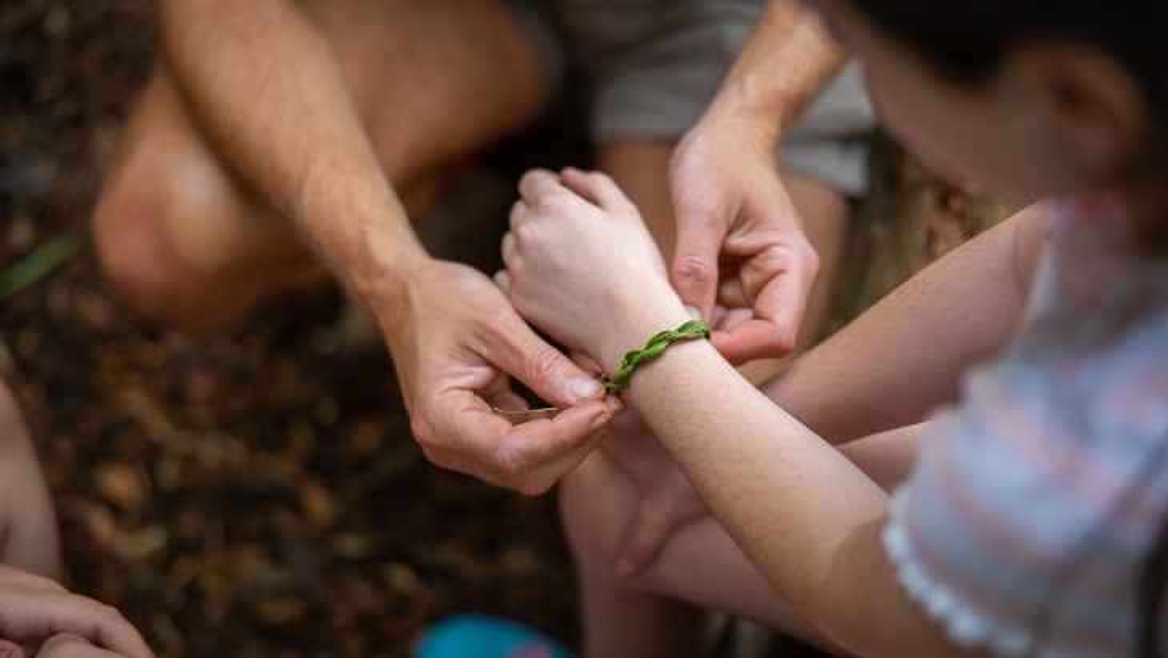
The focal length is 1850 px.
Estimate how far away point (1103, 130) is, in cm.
60.5
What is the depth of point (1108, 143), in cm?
60.6
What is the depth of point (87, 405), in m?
1.20
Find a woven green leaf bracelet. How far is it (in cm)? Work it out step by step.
Position in the image: (655, 351)
Edges: (604, 385), (704, 322)
Size in pixels = sqrt((704 - 604)**2 + (385 - 322)**2) = 118 px
Physical size ~ 5.2 cm
Distance from the camera = focal length * physical size / size in pixels = 1850 * 5.2 / 118 = 81.5 cm
